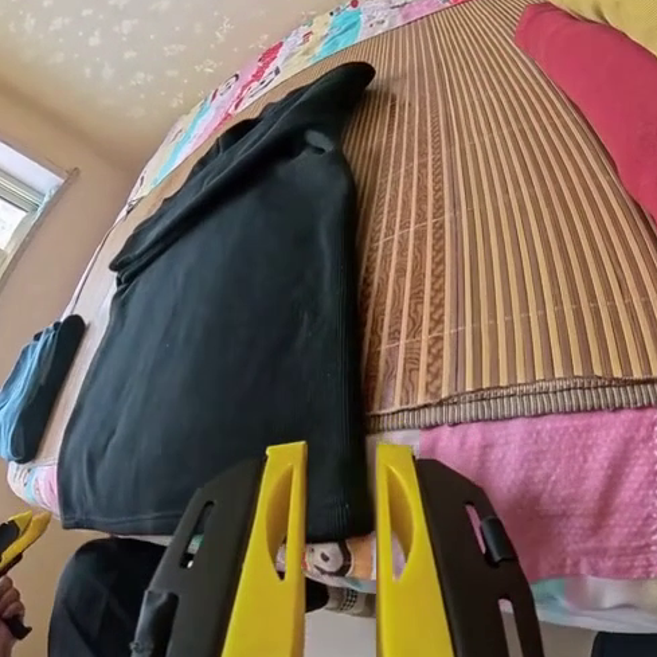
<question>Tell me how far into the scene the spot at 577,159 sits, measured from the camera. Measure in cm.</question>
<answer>It's about 24.4cm away.</answer>
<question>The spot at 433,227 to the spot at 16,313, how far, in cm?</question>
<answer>Around 193.4cm, point to point.</answer>
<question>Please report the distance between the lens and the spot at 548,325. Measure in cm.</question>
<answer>It's 18.4cm away.</answer>
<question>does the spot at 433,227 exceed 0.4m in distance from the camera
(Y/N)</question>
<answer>N</answer>
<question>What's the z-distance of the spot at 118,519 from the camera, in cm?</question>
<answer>About 34.0cm.</answer>
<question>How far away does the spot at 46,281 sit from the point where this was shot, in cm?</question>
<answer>I'd estimate 161.6cm.</answer>
